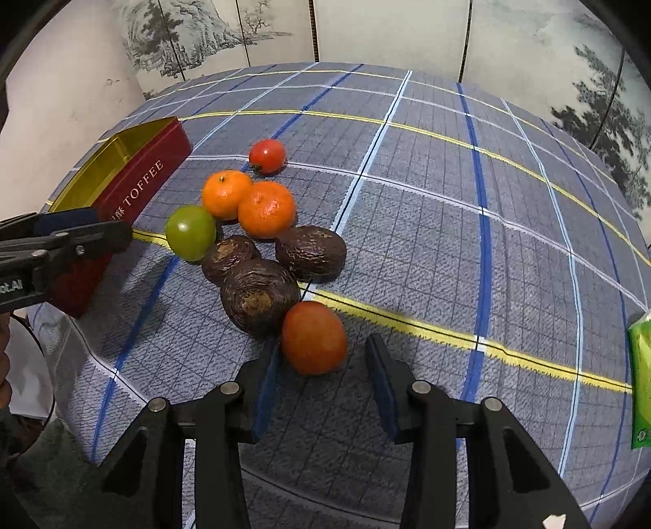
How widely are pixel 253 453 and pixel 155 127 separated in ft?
1.150

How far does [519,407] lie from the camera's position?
95 millimetres

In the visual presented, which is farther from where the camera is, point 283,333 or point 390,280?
point 390,280

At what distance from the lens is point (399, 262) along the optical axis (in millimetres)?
149

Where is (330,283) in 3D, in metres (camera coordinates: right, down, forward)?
(0.004, 0.004, 0.145)

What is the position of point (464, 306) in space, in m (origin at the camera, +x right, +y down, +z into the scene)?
(0.084, 0.018, 0.131)

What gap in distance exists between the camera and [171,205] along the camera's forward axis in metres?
0.193

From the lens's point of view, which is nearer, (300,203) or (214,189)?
(214,189)

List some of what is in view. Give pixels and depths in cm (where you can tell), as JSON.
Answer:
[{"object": "checked cloth", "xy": [447, 203], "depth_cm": 17.1}, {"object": "green tomato", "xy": [191, 232], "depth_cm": 13.7}, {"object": "red tomato", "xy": [267, 156], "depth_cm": 18.0}, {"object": "orange-red tomato", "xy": [313, 336], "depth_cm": 10.2}, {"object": "gold-lined red toffee tin", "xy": [138, 179], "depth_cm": 18.0}, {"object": "green tissue pack", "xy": [640, 378]}]

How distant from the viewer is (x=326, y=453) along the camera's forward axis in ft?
0.328

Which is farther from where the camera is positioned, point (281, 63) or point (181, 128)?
point (281, 63)

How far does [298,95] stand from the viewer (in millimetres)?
293

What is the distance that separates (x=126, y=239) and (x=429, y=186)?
0.713 ft

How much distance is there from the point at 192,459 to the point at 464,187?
0.276 metres

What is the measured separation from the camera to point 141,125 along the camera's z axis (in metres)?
0.219

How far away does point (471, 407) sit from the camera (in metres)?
0.067

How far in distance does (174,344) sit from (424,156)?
253 mm

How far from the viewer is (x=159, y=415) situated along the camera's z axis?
58 millimetres
